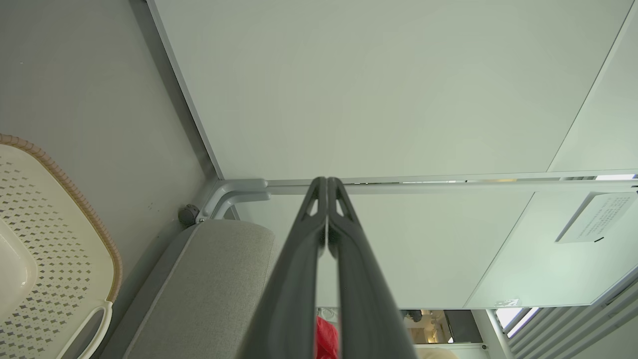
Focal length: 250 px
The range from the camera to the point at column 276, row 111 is 28.5 inches.
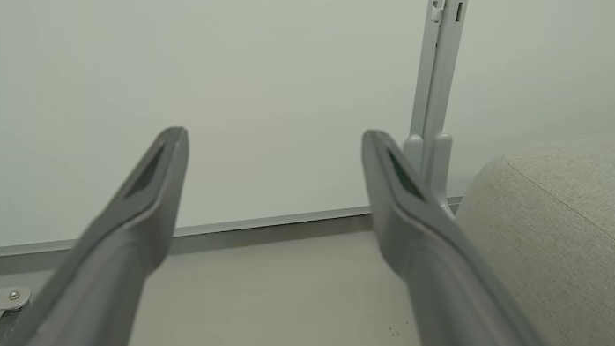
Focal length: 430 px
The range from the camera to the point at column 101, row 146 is 27.9 inches.
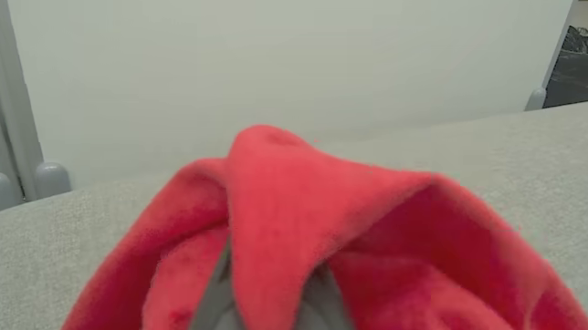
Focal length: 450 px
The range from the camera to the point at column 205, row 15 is 22.9 inches.
